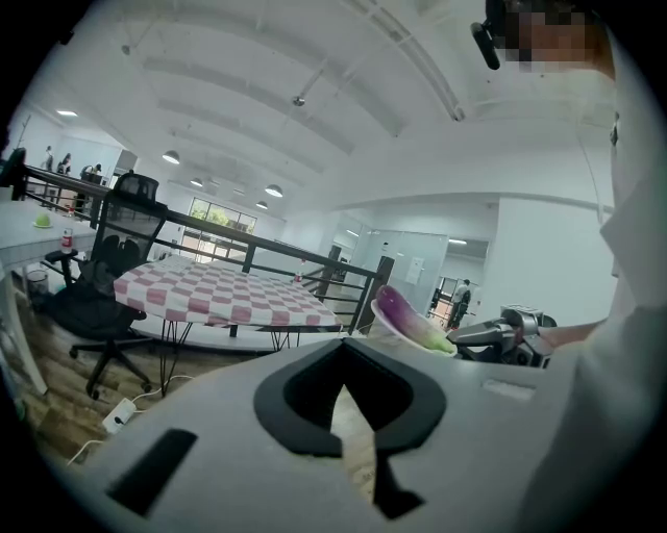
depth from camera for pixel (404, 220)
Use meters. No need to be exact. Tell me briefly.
Approximately 4.5 meters.
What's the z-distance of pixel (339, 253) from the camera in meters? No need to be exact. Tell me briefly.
I'd say 3.6 meters.
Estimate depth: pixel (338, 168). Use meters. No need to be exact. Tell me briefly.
Looks like 4.1 meters.
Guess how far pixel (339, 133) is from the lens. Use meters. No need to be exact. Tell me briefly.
Around 3.2 meters.
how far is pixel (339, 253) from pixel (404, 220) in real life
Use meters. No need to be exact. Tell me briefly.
It comes to 2.5 meters.
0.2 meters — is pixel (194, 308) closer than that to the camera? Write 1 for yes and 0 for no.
0
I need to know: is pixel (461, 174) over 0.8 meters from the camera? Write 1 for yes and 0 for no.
1
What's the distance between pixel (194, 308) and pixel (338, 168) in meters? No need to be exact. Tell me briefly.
Looks like 4.7 meters.
